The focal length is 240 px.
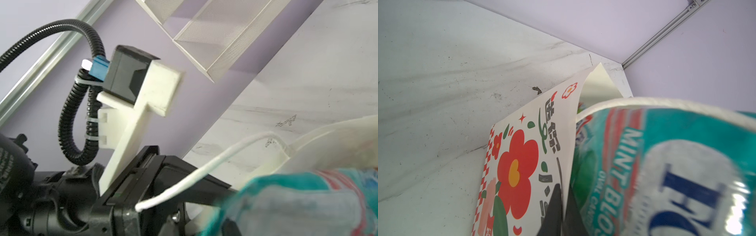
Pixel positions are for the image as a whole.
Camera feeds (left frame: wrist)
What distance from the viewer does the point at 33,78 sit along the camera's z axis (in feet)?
1.650

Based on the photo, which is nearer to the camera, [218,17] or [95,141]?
[95,141]

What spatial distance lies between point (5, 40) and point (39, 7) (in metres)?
0.088

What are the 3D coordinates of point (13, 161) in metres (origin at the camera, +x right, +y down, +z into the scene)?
(-0.110, 0.025, 0.159)

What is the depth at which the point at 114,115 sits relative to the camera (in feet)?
0.504

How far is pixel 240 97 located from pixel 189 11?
252 mm

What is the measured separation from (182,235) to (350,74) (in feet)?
1.525

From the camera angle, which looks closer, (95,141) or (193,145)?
(95,141)

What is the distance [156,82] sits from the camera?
14.3 cm

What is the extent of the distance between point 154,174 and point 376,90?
0.441m

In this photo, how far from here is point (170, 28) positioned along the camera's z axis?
0.549m

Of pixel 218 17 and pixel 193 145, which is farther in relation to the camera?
pixel 193 145

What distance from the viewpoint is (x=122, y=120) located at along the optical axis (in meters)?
0.154

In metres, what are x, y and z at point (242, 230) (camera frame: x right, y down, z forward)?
(0.021, 0.041, 0.098)

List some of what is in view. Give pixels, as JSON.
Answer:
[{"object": "teal pouch", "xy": [322, 223]}]

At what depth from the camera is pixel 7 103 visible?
50.2cm

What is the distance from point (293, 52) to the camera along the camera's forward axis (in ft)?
1.973

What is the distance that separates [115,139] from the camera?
0.159 m
